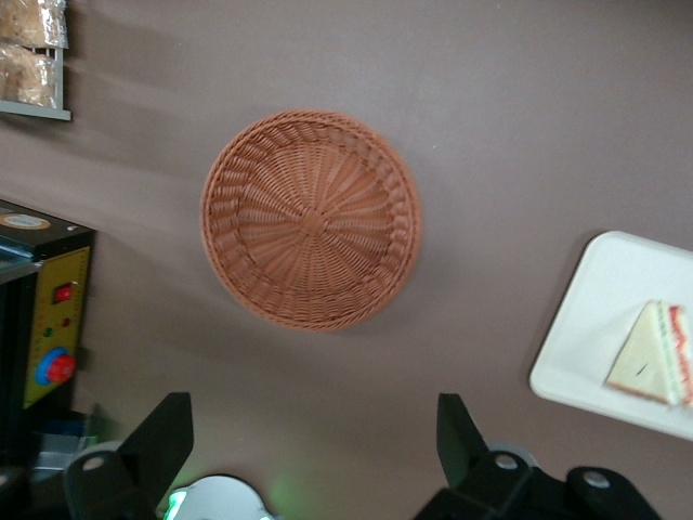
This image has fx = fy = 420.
Should the end effector go left or right so it's aligned with the reddish-brown wicker basket near <311, 208>? Return JSON.
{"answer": "left"}
How far should the end effector advance along its axis to be level with the reddish-brown wicker basket near <311, 208> (mm)? Return JSON.
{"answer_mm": 437}
From the camera's perspective on the wrist, up or down to point at the reddish-brown wicker basket near <311, 208>? Return JSON.
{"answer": "up"}
